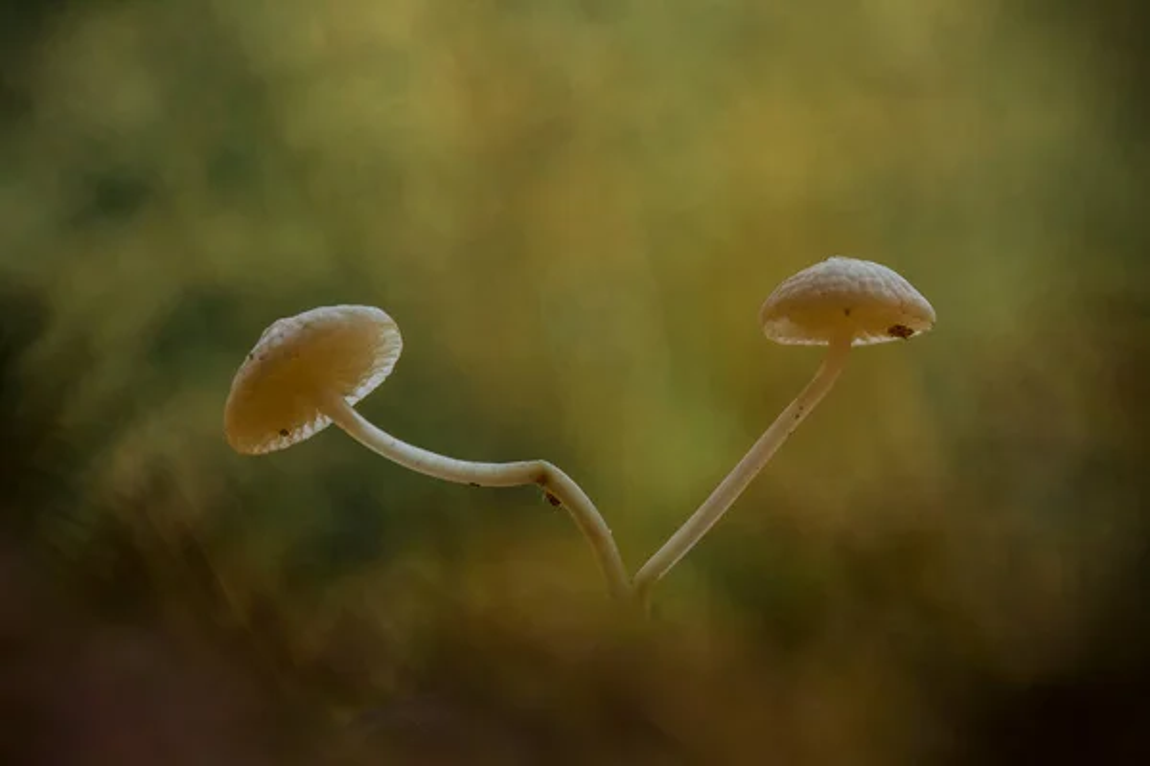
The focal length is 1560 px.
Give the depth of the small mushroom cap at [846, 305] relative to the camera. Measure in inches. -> 3.3 in
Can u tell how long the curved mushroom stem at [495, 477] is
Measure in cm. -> 2.0 cm
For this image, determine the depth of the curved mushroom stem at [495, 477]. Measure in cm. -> 9.2 cm
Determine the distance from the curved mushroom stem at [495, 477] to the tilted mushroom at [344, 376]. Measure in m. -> 0.011 m
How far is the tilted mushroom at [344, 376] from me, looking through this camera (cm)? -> 9.2 cm
